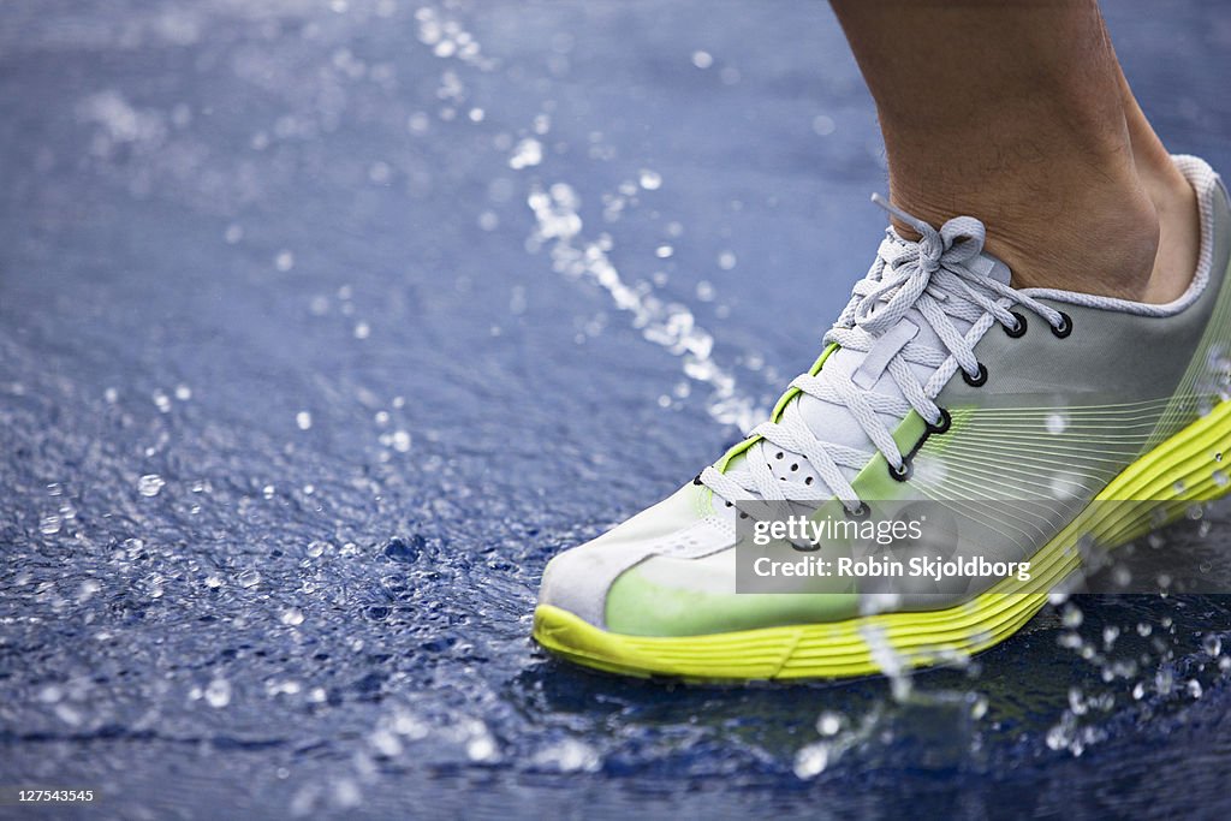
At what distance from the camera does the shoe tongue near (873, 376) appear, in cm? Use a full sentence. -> The distance from the camera to the shoe tongue near (873, 376) is 66.1 cm.
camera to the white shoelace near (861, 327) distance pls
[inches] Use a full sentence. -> From the viewpoint of this photo, the white shoelace near (861, 327) is 26.4 in away.
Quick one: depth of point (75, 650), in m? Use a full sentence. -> The camera sees point (75, 650) at a depth of 0.653 m.
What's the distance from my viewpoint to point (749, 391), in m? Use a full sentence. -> In this image, the depth of point (749, 391) is roughly 0.891 m.
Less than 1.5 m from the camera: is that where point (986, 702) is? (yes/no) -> yes
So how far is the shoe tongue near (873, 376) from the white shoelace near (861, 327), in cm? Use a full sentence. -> The straight-line distance between the shoe tongue near (873, 376) and the white shoelace near (861, 327) is 2.0 cm.
